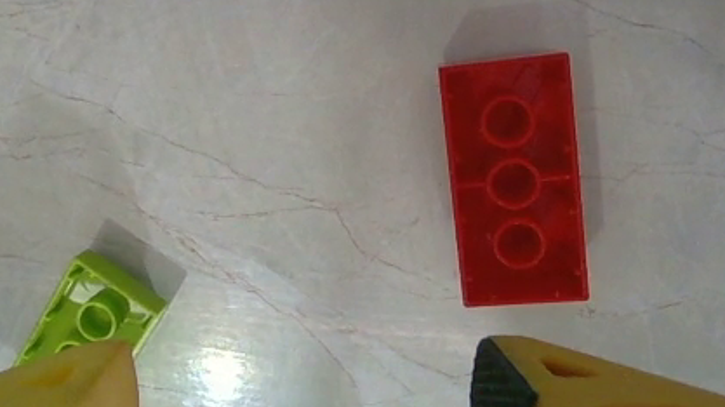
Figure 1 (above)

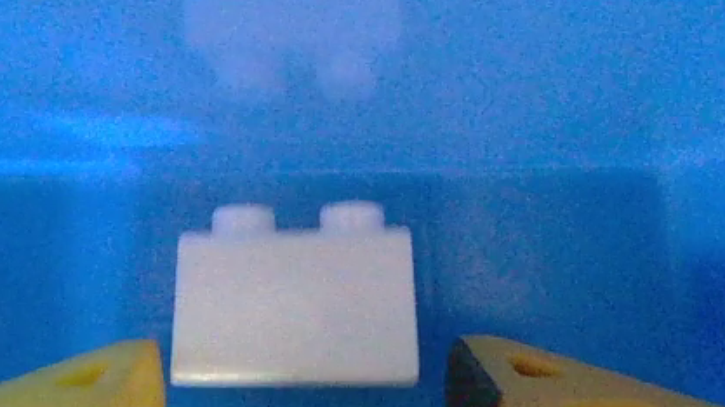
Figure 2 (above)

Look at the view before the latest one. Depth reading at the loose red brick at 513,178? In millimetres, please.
about 176 mm
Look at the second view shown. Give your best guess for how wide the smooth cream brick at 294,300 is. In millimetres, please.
about 21 mm
